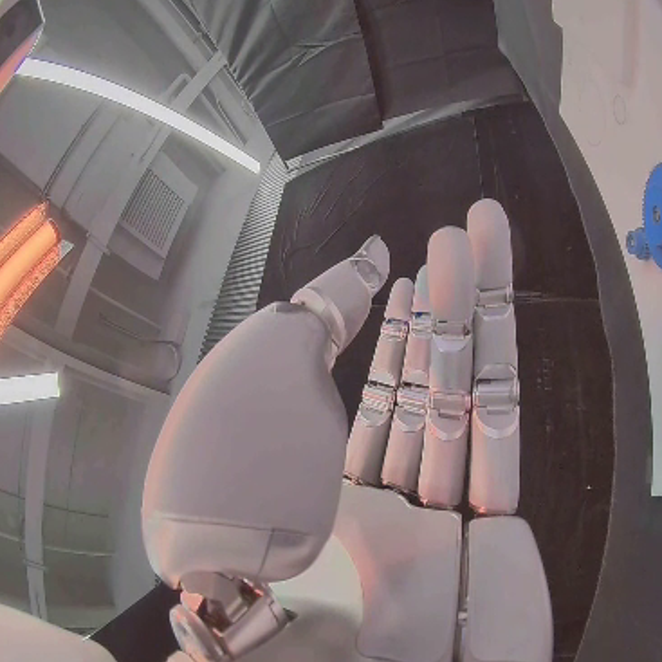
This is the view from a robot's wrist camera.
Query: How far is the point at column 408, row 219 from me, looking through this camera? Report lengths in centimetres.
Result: 86.4 cm.
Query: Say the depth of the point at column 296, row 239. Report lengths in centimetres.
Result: 118.4 cm.
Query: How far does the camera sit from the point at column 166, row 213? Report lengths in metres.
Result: 1.663 m.
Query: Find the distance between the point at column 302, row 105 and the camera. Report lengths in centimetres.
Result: 112.0 cm.
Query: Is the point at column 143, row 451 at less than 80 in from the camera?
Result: Yep.
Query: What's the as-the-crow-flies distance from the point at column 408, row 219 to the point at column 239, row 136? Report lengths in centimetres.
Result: 218.2 cm.
